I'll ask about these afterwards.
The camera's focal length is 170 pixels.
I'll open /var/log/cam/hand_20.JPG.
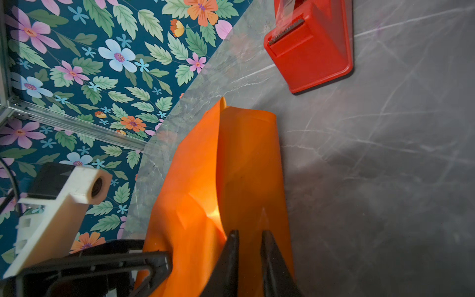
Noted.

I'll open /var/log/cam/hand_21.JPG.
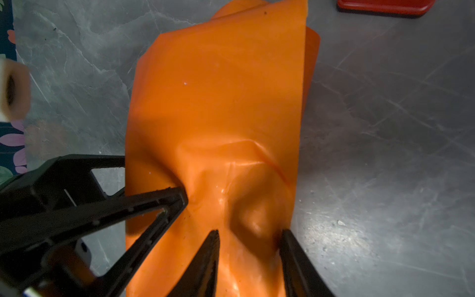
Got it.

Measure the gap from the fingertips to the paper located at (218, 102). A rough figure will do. Approx. 3 inches.
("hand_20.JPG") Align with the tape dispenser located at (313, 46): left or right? Right.
